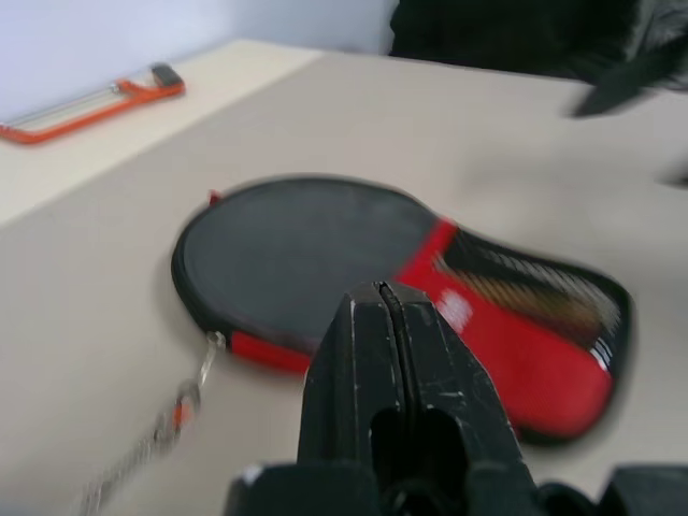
the surface at (116, 481) camera range = 189 mm
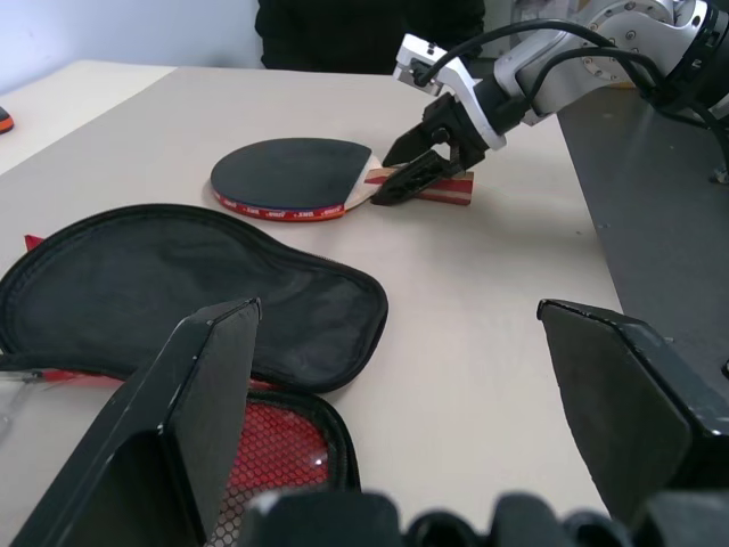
the surface at (660, 392) camera range = 63 mm
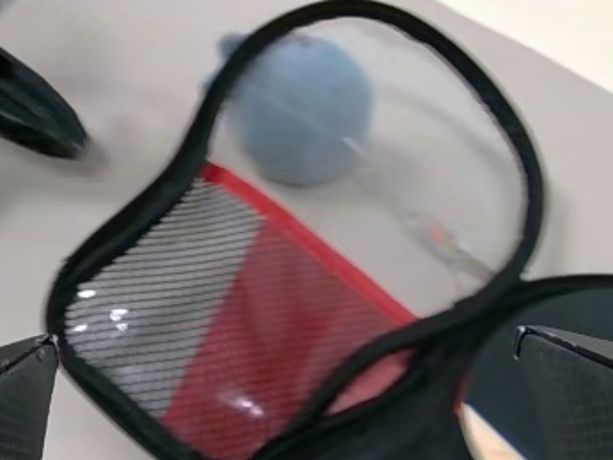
the surface at (266, 315) camera range = 310 mm
